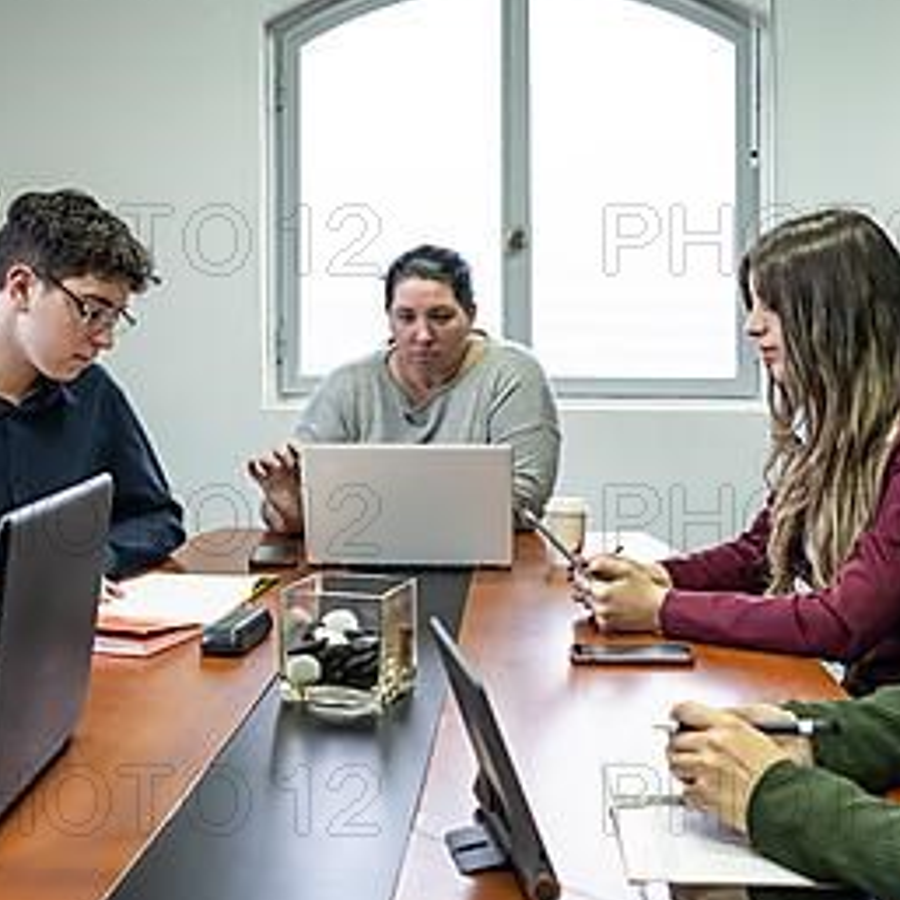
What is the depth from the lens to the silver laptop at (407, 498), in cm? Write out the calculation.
Edge pixels: (302, 502), (517, 505)
Real size across the view ≈ 35.7 cm
Size in the image = sqrt((517 - 302)^2 + (505 - 502)^2) = 215 px
Focal length ≈ 1900 px
Distance from the camera = focal length * real size / size in the image = 1900 * 35.7 / 215 = 315.5 cm
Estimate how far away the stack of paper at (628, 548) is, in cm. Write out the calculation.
Edge pixels: (583, 547), (676, 553)
Real size across the view ≈ 17.5 cm
Size in the image = sqrt((676 - 583)^2 + (553 - 547)^2) = 93 px
Distance from the camera = focal length * real size / size in the image = 1900 * 17.5 / 93 = 357.5 cm
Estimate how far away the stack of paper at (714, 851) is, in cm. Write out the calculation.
Edge pixels: (624, 877), (815, 881)
Real size across the view ≈ 15.0 cm
Size in the image = sqrt((815 - 624)^2 + (881 - 877)^2) = 191 px
Distance from the camera = focal length * real size / size in the image = 1900 * 15.0 / 191 = 149.2 cm
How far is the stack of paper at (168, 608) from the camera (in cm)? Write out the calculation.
Edge pixels: (101, 594), (255, 594)
Real size across the view ≈ 21.3 cm
Size in the image = 255 - 101 = 154 px
Distance from the camera = focal length * real size / size in the image = 1900 * 21.3 / 154 = 262.8 cm
